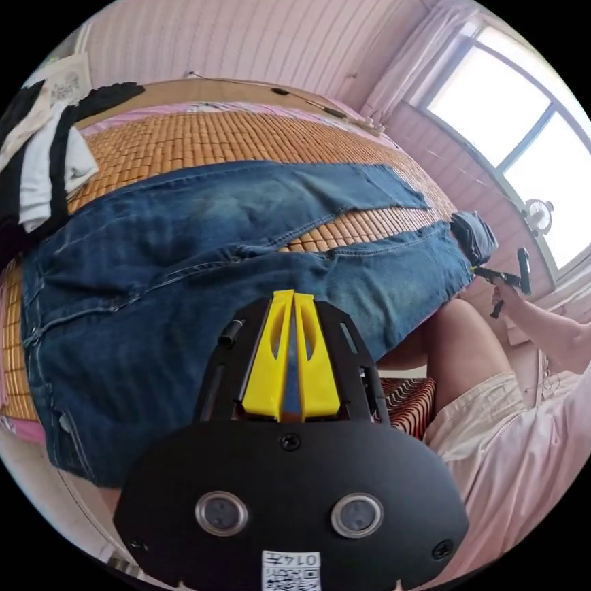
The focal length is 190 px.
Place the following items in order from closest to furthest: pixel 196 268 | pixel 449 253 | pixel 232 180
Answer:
pixel 196 268
pixel 232 180
pixel 449 253

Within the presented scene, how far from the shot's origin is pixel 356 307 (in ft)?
1.249

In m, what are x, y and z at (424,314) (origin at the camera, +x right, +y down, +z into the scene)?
(0.362, 0.055, 0.464)

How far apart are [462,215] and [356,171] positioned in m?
0.719

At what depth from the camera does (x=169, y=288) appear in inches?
10.73

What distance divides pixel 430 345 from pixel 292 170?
2.422 feet

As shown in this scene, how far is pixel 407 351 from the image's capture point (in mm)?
656

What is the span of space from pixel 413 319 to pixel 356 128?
4.734 ft

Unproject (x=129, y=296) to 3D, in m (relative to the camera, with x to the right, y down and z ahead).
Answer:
(-0.267, 0.002, 0.239)

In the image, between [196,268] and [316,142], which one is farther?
[316,142]

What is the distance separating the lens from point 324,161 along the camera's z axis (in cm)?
63.8

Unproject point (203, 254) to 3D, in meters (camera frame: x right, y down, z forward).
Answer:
(-0.163, -0.073, 0.312)

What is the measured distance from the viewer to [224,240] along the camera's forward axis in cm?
34.6

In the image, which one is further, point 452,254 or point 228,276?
point 452,254

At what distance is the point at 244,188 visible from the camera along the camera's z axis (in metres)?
0.422

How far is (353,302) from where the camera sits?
38.4 centimetres

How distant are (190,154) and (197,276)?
0.446 meters

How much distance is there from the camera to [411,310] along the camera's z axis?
1.457 feet

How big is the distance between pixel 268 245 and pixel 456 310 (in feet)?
2.082

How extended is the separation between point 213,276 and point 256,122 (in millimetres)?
818

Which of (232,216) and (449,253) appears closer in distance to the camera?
(232,216)

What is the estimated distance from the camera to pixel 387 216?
60.1 cm

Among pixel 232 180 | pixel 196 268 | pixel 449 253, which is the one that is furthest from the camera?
pixel 449 253
